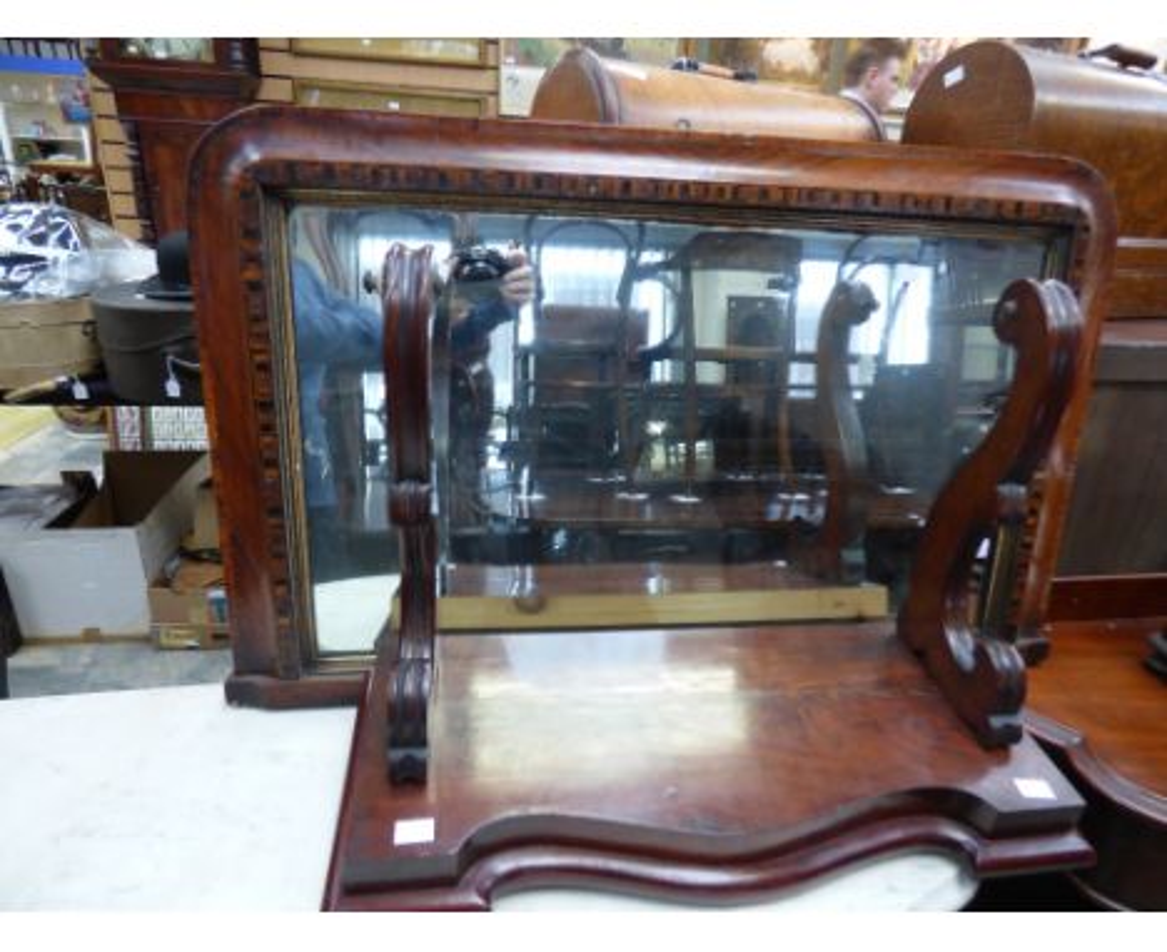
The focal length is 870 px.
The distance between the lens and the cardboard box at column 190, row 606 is 202.9 cm.
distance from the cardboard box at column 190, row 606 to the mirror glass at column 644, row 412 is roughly 138.1 cm
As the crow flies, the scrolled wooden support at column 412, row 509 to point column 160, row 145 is 241.1 cm.
